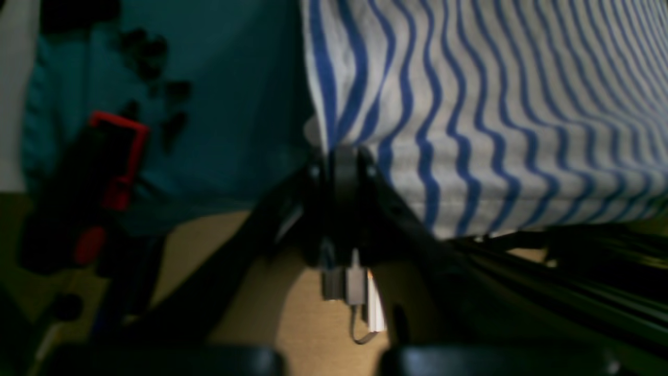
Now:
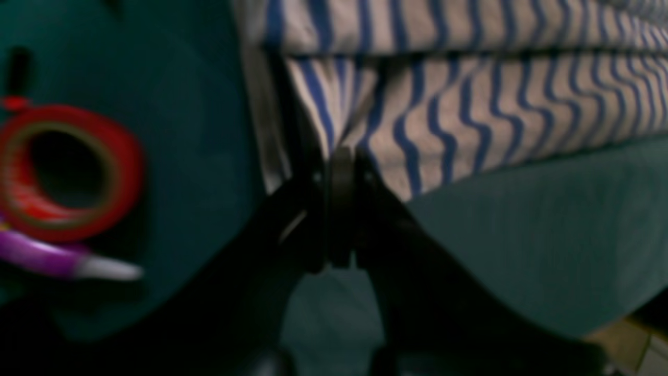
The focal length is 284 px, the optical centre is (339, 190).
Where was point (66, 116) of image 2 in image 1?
out of view
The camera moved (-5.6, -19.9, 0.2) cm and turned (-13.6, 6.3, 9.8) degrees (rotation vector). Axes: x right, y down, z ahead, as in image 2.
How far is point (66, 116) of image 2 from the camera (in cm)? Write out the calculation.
Match in image 1: out of view, so can't triangulate
Estimated depth ~ 9.5 cm
